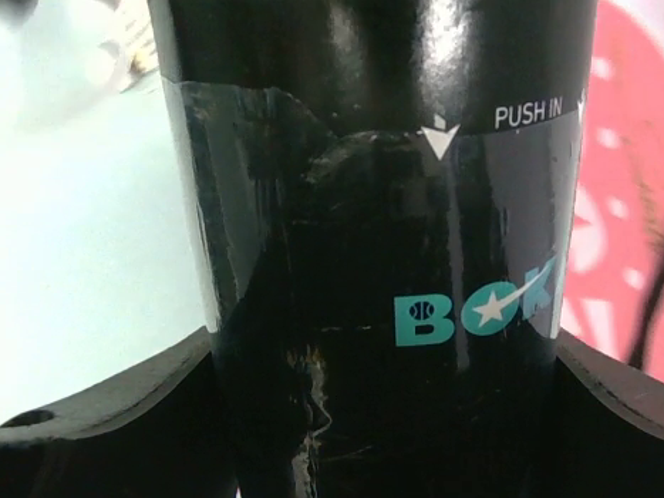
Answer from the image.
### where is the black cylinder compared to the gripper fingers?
the black cylinder is between the two gripper fingers.

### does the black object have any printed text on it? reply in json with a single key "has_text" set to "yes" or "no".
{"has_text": "yes"}

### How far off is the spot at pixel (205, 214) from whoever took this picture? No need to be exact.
9 cm

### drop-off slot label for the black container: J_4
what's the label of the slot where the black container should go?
the black container should go to slot J_4.

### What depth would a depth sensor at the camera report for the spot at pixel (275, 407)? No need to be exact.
9 cm

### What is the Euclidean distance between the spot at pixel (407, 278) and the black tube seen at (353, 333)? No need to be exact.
1 cm

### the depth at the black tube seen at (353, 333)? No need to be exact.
8 cm

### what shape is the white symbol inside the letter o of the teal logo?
a star

